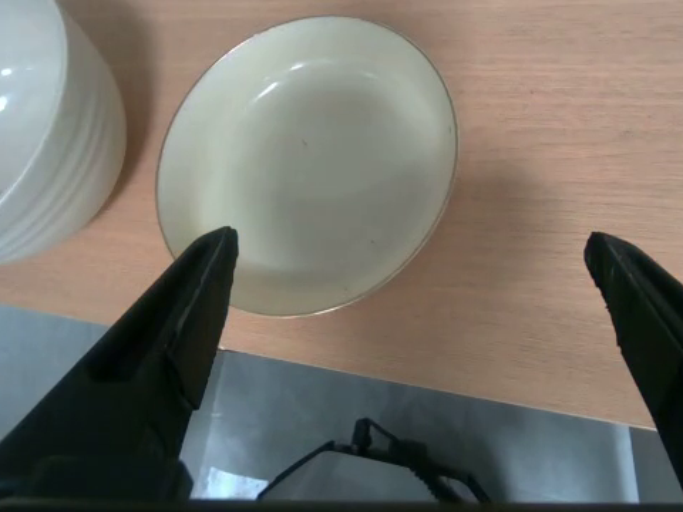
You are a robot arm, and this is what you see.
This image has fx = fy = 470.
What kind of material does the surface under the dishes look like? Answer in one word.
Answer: Wood
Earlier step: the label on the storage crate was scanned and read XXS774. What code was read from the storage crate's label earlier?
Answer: The label on the storage crate read XXS774.
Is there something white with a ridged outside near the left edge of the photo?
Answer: Yes, a white, ridged piece of dishware is partly in view at the left.
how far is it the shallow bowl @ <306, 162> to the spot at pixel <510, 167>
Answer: 4.2 inches
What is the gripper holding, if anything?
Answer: The gripper is not holding anything.
